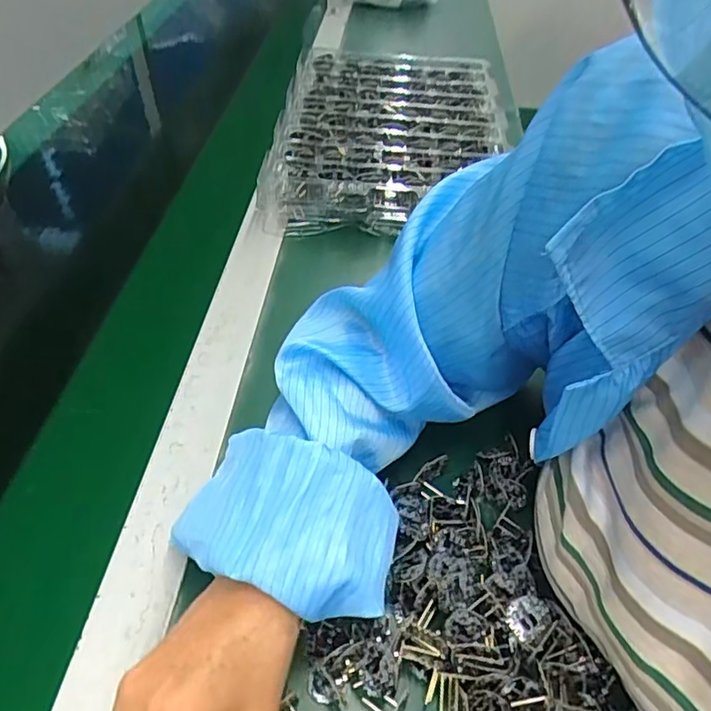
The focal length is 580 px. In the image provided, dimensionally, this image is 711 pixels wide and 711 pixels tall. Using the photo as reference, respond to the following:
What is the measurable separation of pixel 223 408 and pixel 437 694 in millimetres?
252

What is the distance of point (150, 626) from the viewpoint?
1.122ft

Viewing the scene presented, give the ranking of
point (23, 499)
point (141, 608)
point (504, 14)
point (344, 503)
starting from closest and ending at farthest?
1. point (344, 503)
2. point (141, 608)
3. point (23, 499)
4. point (504, 14)

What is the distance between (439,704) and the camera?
1.043 ft

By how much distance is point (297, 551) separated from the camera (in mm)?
294

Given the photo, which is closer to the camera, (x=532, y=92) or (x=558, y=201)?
(x=558, y=201)

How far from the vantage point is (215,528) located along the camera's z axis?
0.314m

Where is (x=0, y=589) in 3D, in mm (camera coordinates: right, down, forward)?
(-230, 152, 373)

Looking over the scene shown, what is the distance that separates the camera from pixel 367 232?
0.628 metres

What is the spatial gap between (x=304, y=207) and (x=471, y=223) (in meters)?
0.333

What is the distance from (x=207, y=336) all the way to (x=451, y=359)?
237mm

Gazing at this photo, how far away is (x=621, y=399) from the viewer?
0.830ft

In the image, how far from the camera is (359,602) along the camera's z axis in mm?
300

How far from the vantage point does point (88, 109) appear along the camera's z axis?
1009 mm

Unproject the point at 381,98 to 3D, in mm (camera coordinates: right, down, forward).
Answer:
(35, -342, 765)

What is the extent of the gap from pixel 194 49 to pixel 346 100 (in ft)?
3.168

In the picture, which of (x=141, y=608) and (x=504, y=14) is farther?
(x=504, y=14)

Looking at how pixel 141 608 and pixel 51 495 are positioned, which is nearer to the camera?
pixel 141 608

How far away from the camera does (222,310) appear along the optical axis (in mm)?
530

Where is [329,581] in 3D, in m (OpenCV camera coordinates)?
(-0.013, 0.116, 0.295)

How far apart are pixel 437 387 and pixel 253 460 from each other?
12.9 cm

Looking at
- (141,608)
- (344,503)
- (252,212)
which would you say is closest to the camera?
(344,503)

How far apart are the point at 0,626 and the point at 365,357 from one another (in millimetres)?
288
